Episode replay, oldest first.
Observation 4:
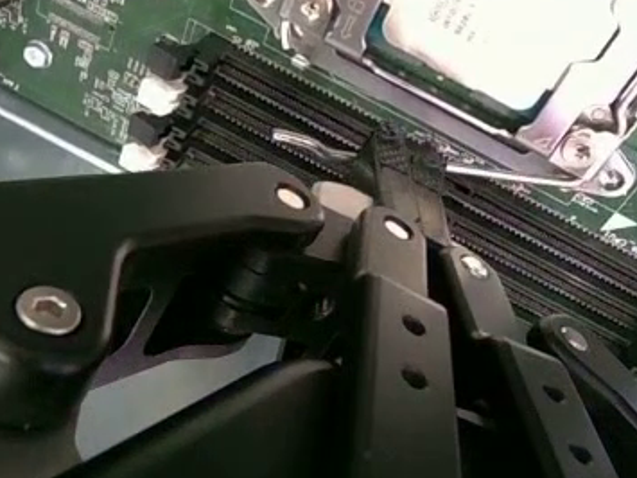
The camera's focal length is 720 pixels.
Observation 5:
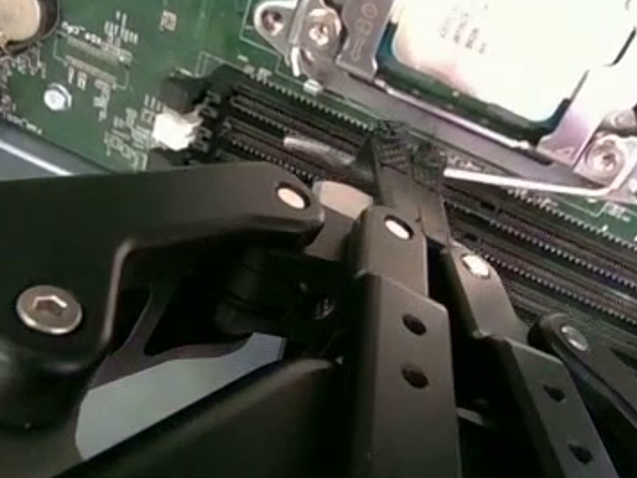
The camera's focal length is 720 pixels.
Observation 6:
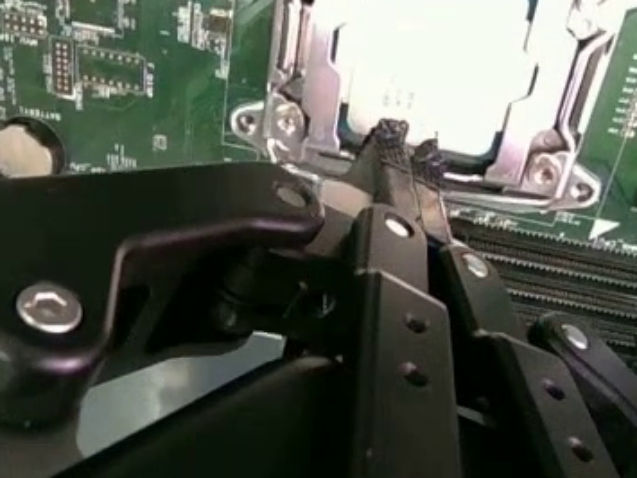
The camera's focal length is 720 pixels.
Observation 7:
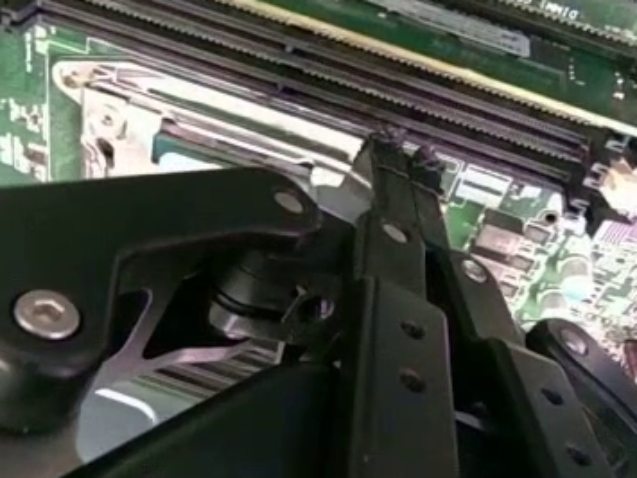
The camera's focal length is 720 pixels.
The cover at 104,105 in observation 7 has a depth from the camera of 18 cm.
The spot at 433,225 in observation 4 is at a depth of 13 cm.
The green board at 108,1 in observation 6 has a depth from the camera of 19 cm.
